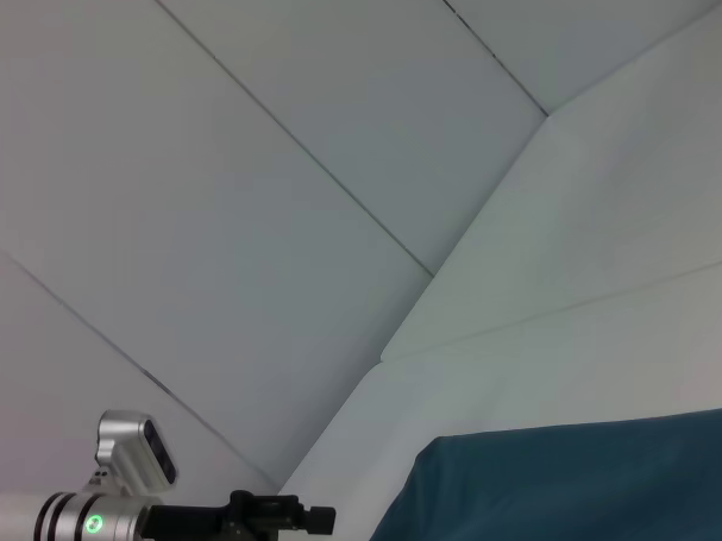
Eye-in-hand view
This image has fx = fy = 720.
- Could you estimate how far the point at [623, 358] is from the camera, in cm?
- 53.4 cm
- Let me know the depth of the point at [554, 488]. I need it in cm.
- 46.7 cm
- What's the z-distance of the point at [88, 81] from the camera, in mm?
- 991 mm
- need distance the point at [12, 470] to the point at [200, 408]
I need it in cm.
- 22.5 cm
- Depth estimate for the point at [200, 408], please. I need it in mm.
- 954 mm
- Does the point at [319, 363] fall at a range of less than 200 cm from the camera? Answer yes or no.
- yes
